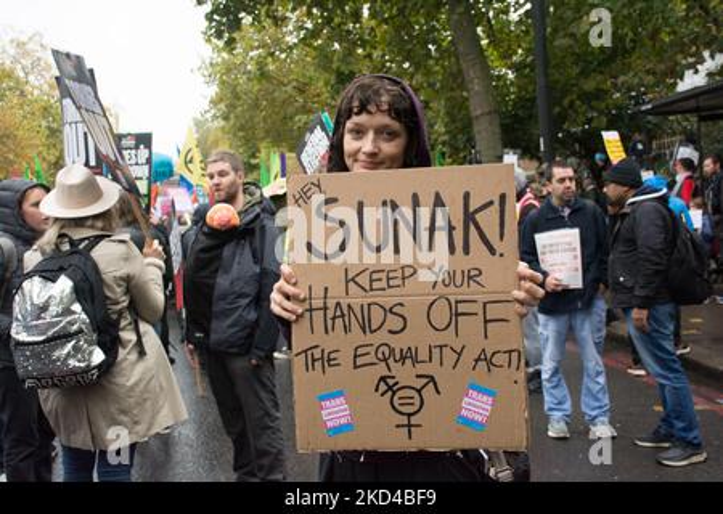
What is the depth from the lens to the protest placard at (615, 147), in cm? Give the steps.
Edges: (606, 130), (616, 163)
True span across the view ≈ 40.8 cm
Span in pixels = √((616 - 606)² + (163 - 130)²) = 34 px
Focal length ≈ 770 px
Distance from the camera = focal length × true span / span in pixels = 770 × 40.8 / 34 = 924.0 cm
